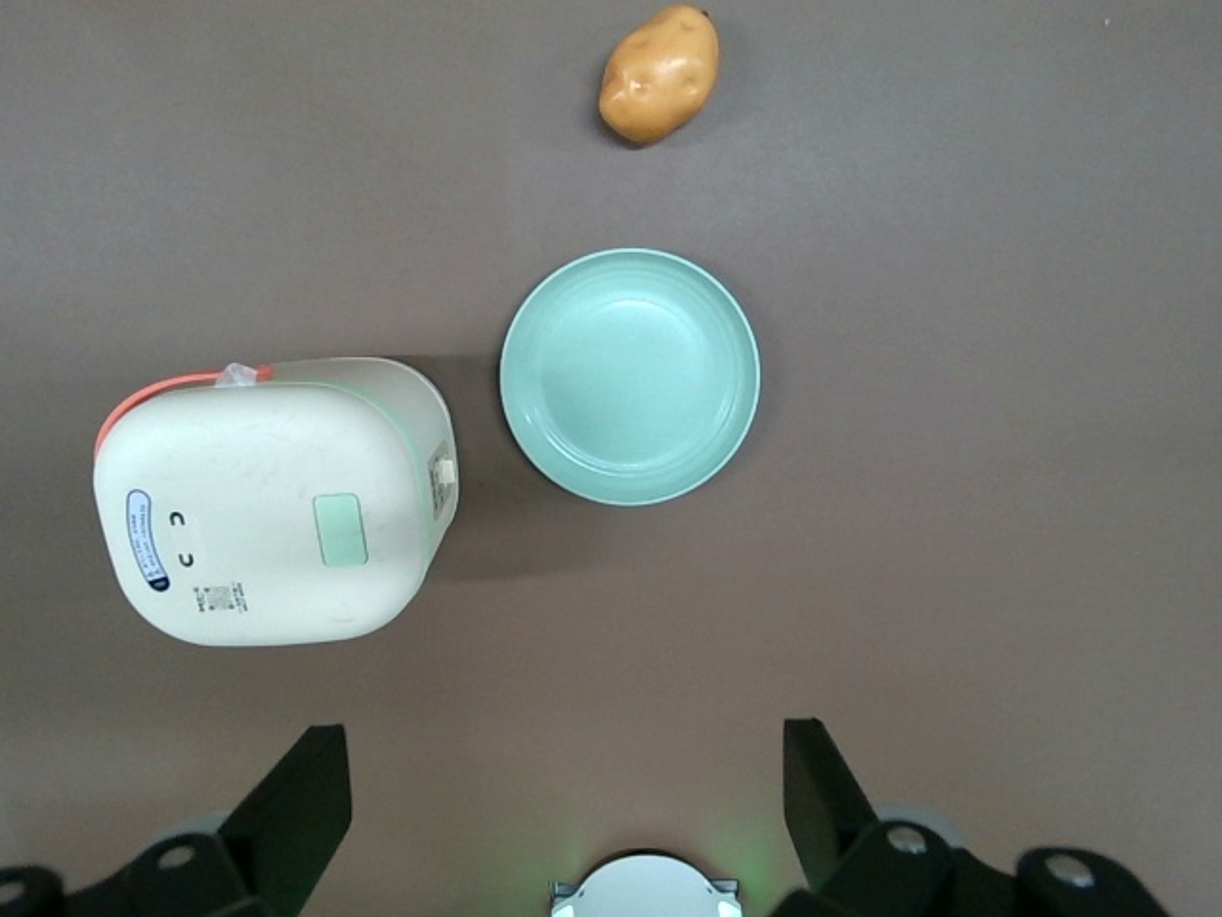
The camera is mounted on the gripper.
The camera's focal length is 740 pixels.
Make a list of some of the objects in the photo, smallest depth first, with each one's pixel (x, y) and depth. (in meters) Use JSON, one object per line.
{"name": "white rice cooker", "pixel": [308, 501], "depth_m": 0.420}
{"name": "yellow potato", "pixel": [657, 79], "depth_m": 0.484}
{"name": "turquoise plate", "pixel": [631, 377], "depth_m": 0.583}

